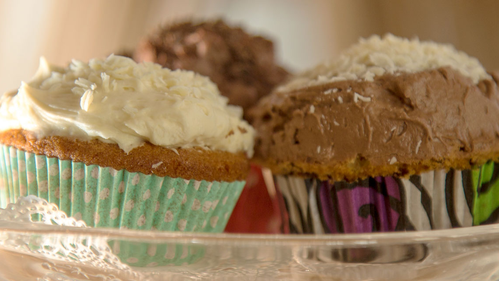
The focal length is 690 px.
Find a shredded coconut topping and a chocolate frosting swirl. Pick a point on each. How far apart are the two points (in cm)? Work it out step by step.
Shredded coconut topping: pixel (388, 63), depth ≈ 19.5 cm
Chocolate frosting swirl: pixel (389, 125), depth ≈ 18.1 cm
Gap across the image ≈ 1.8 cm
Depth gap = 19.5 - 18.1 = 1.4 cm
Distance = √(gap across the image² + depth gap²) = √(1.8² + 1.4²) = 2.3 cm
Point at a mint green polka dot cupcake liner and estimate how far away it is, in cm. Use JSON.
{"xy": [119, 200], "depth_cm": 18.1}
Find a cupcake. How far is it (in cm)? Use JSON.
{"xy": [392, 141], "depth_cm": 18.1}
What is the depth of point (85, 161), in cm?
17.3
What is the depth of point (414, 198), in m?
0.187
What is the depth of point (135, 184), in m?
0.178
